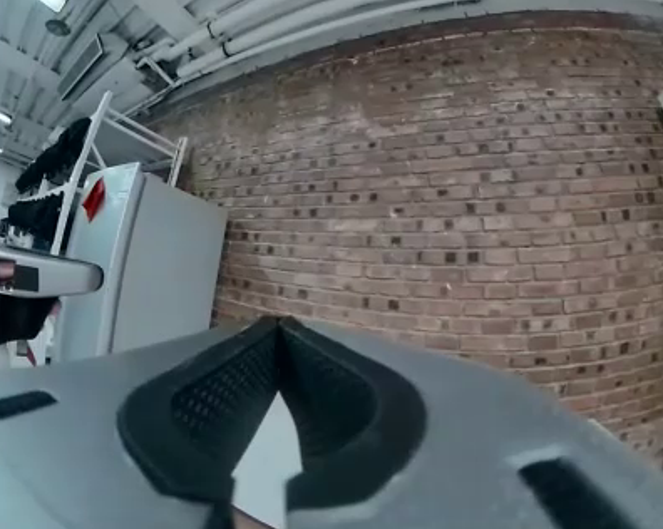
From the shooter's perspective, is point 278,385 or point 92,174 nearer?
point 278,385

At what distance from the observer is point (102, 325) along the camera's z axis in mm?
638

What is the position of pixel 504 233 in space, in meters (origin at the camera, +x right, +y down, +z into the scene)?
(0.623, -0.079, 0.859)

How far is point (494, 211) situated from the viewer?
870 millimetres

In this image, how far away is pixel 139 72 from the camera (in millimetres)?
1212

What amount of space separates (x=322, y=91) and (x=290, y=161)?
43.3 cm

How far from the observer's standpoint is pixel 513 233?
33.38 inches

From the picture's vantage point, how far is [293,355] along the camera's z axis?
0.107 metres

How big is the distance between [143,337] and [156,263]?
11.21 inches

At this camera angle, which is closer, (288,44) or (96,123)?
(96,123)

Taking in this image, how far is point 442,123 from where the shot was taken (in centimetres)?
93.5

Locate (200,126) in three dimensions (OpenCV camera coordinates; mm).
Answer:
(-908, -940, 1421)

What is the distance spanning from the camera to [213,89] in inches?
56.11

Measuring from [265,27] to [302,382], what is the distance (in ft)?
5.255

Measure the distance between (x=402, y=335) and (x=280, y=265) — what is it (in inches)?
22.47

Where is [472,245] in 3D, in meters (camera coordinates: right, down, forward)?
(0.509, -0.049, 0.894)

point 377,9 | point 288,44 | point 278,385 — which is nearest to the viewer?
point 278,385

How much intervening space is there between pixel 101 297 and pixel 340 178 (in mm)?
1029

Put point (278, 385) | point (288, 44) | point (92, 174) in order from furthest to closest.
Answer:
point (288, 44), point (92, 174), point (278, 385)

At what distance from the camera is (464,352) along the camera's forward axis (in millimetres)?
882

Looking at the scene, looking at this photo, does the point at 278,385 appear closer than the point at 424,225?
Yes

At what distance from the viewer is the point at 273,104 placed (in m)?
1.224

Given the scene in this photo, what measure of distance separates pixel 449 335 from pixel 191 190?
1528 millimetres
